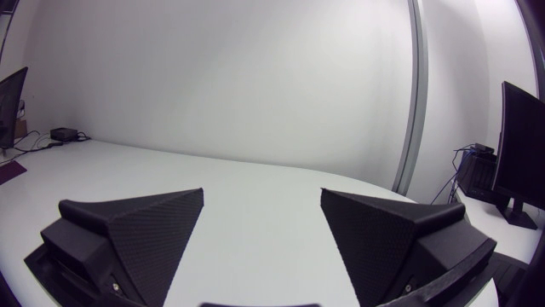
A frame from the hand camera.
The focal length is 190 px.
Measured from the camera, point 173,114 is 0.767 m away.
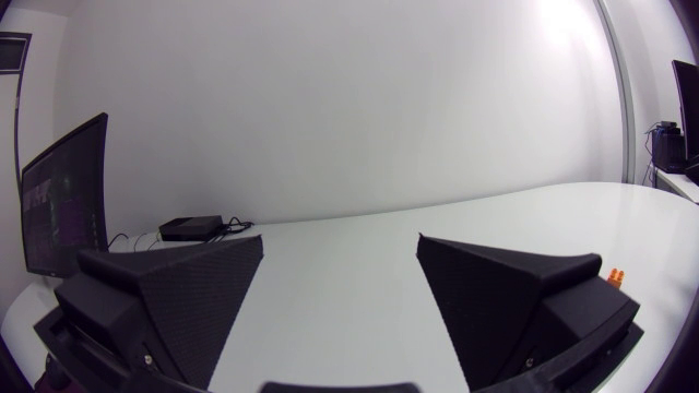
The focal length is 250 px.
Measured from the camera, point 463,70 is 0.687 m away.
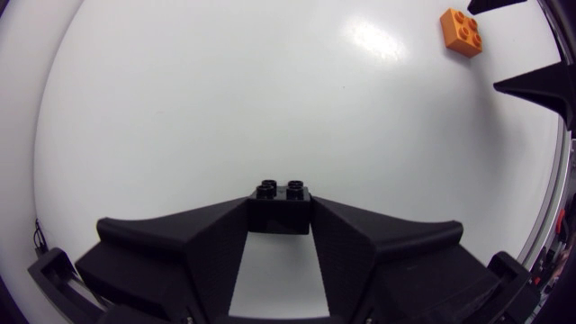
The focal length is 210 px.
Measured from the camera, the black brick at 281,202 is 0.096 m away.
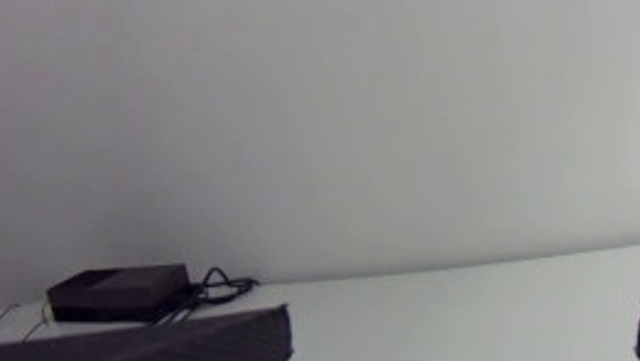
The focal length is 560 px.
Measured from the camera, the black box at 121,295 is 0.807 m away.
